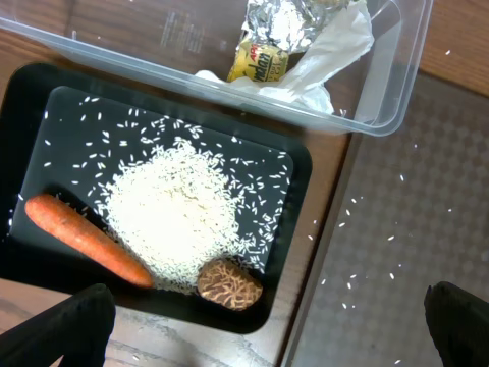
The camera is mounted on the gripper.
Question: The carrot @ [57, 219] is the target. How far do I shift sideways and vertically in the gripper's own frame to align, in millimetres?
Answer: In the gripper's frame, pointing the fingers straight at the carrot @ [57, 219] calls for a shift of 193 millimeters to the left and 88 millimeters down.

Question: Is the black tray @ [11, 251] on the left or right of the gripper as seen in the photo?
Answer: The black tray? left.

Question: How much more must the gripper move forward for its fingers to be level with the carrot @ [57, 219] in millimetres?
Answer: Still 182 millimeters.

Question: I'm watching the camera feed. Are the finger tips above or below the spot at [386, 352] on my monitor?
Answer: The finger tips appear above the spot at [386, 352] in the image.

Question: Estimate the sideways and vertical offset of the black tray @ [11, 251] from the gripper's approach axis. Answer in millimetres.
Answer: Move the gripper 251 millimeters to the left and 126 millimeters down.

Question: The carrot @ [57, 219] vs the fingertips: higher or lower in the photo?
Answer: In the photo, the carrot @ [57, 219] appears higher than the fingertips.

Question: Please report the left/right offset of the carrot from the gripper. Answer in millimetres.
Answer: Something like 193 millimeters to the left.

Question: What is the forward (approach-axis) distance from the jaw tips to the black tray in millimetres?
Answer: About 184 millimeters along the axis.

